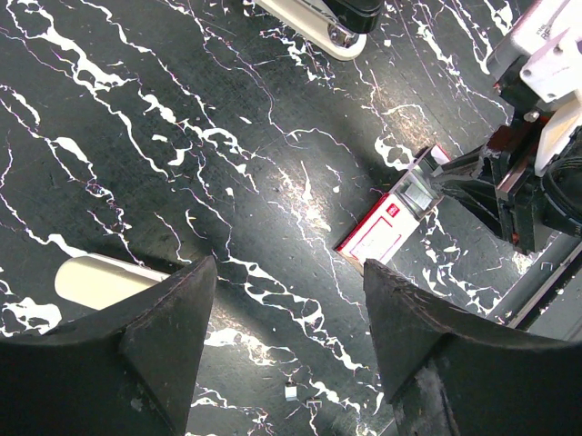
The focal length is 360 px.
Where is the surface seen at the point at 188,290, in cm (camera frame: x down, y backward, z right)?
(2.2, -11.3, -3.3)

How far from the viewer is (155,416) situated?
3.46 inches

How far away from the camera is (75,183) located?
0.268 meters

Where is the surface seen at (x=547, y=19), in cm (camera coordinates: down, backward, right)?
(-8.3, -14.5, 10.5)

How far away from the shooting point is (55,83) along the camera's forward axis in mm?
261

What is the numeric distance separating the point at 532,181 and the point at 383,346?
13.4 cm

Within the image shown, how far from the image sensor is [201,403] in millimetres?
296

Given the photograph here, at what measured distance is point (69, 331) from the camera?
2.81 inches

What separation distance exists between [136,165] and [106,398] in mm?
241

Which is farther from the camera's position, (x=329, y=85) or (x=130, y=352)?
(x=329, y=85)

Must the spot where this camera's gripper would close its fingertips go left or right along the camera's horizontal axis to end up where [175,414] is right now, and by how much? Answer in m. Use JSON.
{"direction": "left", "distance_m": 0.032}

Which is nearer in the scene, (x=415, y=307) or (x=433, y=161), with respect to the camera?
(x=415, y=307)

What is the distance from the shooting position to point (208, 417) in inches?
11.74

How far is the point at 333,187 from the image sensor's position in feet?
1.007

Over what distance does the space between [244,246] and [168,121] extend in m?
0.117

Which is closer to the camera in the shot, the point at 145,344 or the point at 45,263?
the point at 145,344

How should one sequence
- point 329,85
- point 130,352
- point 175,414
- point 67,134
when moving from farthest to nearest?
point 329,85
point 67,134
point 175,414
point 130,352

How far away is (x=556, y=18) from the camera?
145mm

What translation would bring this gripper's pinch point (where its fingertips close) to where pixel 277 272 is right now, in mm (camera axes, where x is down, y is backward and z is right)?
(25, -153, -10)

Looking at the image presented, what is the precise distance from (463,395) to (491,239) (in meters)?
0.320

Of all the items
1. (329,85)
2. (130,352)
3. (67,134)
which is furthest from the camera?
(329,85)

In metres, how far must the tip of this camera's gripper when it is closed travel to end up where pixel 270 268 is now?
0.154

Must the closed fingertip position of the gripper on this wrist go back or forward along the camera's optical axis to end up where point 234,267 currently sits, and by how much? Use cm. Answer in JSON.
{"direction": "forward", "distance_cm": 14.6}

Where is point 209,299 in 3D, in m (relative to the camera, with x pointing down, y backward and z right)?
(0.031, -0.143, -0.033)

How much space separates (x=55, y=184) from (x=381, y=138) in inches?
10.49

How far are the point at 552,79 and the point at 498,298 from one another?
0.263 metres

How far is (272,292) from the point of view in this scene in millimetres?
302
